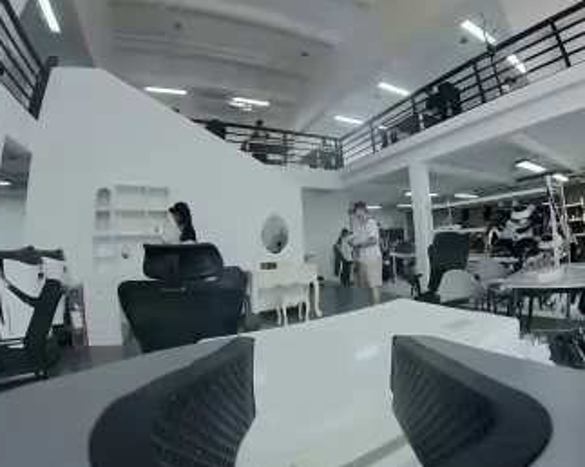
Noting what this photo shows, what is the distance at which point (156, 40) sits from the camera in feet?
18.630

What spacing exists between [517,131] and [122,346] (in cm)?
576.2

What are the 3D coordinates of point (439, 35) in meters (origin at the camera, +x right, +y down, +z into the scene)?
(3.261, -4.461, 4.647)

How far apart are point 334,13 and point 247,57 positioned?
263.6 cm

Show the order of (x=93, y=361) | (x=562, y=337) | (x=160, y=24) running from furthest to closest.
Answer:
(x=160, y=24) → (x=93, y=361) → (x=562, y=337)

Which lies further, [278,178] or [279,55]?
[279,55]

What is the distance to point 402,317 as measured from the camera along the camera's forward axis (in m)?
0.476

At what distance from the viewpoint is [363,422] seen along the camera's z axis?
0.224 meters

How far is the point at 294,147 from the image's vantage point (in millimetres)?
6616

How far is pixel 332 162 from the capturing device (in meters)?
7.113

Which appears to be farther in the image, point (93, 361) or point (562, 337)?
point (93, 361)

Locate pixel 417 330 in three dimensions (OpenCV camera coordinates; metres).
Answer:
(0.196, 0.160, 0.402)

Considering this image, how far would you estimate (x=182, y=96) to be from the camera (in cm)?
800.5

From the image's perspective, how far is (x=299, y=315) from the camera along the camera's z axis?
4.173 meters

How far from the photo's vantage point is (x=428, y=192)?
4.380 metres

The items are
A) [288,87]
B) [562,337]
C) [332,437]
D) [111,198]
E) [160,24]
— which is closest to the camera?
[332,437]

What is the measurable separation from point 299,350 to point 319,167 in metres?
6.899

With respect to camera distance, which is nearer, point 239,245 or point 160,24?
point 239,245

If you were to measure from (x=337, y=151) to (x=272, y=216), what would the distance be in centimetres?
351.6

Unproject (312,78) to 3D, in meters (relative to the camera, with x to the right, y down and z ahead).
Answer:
(0.550, -4.820, 7.646)

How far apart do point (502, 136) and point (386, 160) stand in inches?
91.42

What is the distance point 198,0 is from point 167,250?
253.06 inches

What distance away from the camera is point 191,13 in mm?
4966
